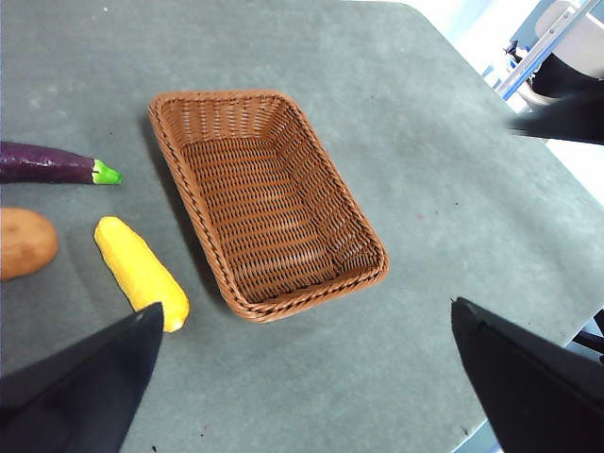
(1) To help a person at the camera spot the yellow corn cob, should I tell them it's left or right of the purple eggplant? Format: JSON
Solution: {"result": "right"}
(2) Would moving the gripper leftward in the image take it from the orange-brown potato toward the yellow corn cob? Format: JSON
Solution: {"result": "no"}
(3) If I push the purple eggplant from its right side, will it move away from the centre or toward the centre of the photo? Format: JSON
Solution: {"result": "away from the centre"}
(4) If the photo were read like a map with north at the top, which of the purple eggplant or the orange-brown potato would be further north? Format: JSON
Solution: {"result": "the purple eggplant"}
